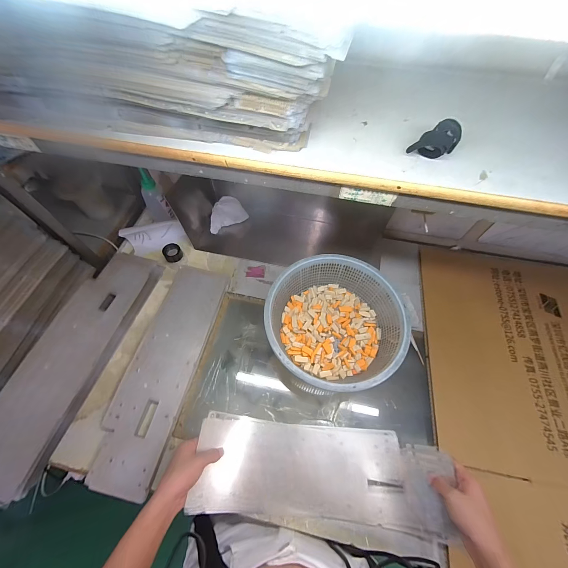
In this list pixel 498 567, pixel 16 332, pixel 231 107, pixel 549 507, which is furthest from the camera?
pixel 16 332

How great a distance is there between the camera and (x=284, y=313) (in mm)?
549

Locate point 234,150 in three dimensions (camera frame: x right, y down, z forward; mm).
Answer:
(-53, -144, 279)

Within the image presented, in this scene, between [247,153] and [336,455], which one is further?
[336,455]

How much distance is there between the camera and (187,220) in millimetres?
641

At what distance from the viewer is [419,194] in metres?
0.268

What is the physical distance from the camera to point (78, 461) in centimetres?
41.6

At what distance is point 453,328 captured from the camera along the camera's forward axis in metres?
0.546

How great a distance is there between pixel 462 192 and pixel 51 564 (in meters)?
1.792

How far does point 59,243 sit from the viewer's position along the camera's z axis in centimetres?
50.6

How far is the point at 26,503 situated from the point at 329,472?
1.272 m

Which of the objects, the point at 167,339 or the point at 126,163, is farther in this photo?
the point at 167,339

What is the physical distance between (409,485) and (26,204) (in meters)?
0.790

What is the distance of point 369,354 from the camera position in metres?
0.505

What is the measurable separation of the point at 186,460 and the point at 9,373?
1.243ft

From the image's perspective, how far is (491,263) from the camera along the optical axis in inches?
23.64

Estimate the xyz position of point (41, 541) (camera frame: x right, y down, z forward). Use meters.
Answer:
(-0.942, 1.000, 1.008)

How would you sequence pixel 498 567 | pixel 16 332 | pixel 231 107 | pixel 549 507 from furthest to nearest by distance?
pixel 16 332 → pixel 549 507 → pixel 498 567 → pixel 231 107

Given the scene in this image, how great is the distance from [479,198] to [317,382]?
0.319m

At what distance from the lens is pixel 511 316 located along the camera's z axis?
536mm

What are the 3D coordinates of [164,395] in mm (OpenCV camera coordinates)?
(-211, 197, 459)

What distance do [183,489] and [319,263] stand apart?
0.422m

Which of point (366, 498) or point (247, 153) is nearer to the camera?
point (247, 153)
